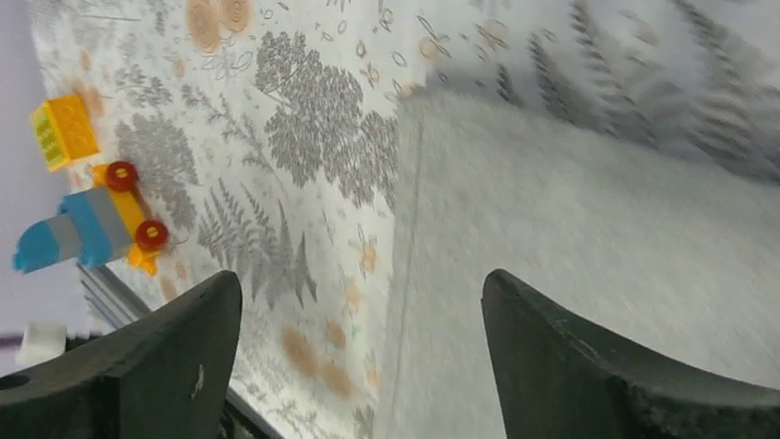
Q: Which side of the fingers is the cloth @ (728, 270) on, and how far over?
Options: left: 120 mm | right: 120 mm
A: right: 120 mm
Q: Project the fingertip-to-cloth @ (728, 270) vector onto the approach axis: how long is it?
A: 18 mm
